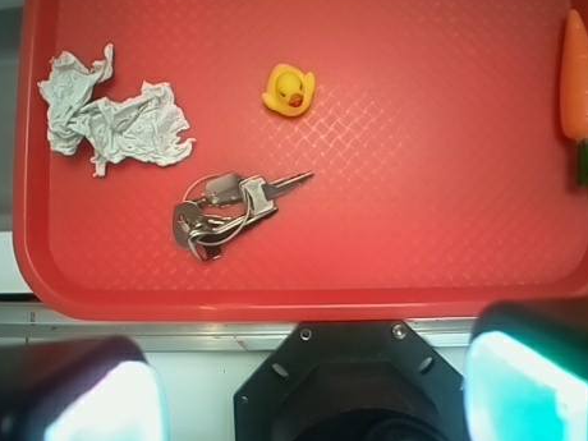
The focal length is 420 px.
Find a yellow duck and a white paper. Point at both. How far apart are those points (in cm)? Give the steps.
Yellow duck: pixel (289, 90), depth ≈ 26.7 cm
White paper: pixel (110, 115), depth ≈ 26.0 cm
Difference across the image ≈ 11.4 cm
Depth difference = 26.7 - 26.0 = 0.7 cm
Straight-line distance = √(difference across the image² + depth difference²) = √(11.4² + 0.7²) = 11.4 cm
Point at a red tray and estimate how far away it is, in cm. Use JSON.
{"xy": [442, 261], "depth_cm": 28.5}
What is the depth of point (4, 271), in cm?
28.1
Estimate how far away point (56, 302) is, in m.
0.26
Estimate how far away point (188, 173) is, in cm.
28.3
